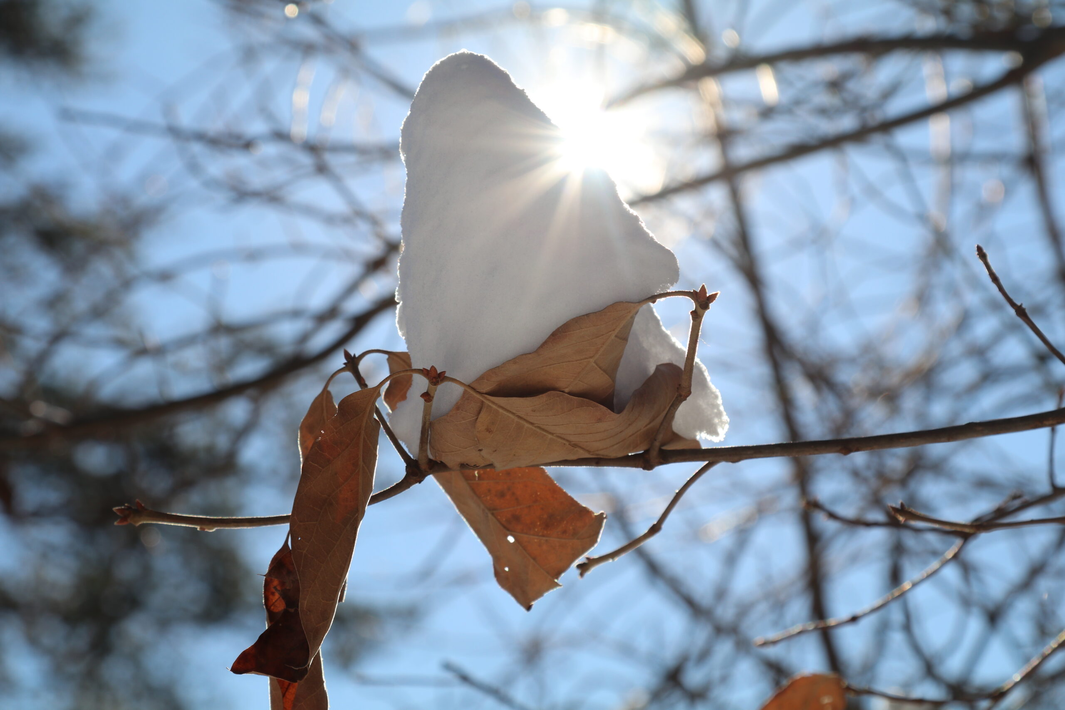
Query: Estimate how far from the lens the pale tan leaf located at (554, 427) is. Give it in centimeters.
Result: Roughly 27.3 centimeters from the viewpoint.
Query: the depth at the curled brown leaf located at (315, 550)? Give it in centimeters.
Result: The camera is 26.3 centimeters from the curled brown leaf located at (315, 550).
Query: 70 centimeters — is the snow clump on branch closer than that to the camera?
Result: yes
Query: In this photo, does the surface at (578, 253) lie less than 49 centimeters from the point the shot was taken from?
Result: yes
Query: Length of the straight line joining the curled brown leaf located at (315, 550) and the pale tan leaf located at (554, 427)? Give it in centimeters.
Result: That's roughly 8.0 centimeters.
